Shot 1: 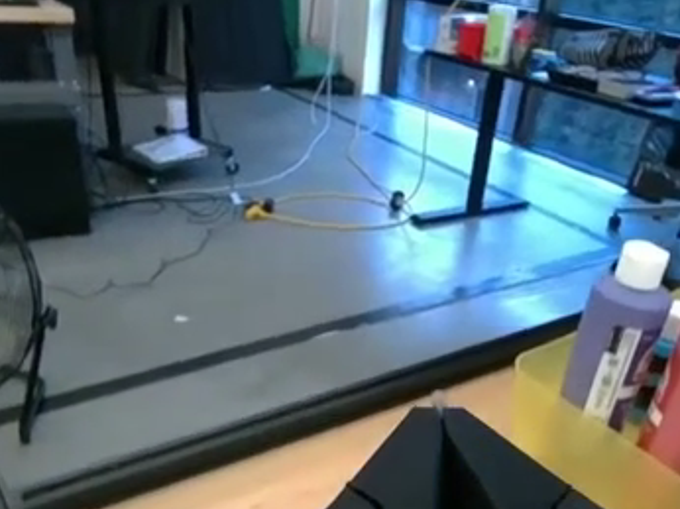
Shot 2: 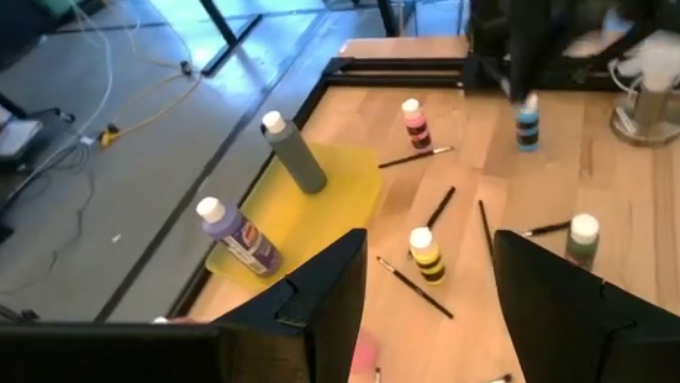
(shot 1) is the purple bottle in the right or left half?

right

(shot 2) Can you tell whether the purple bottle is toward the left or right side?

left

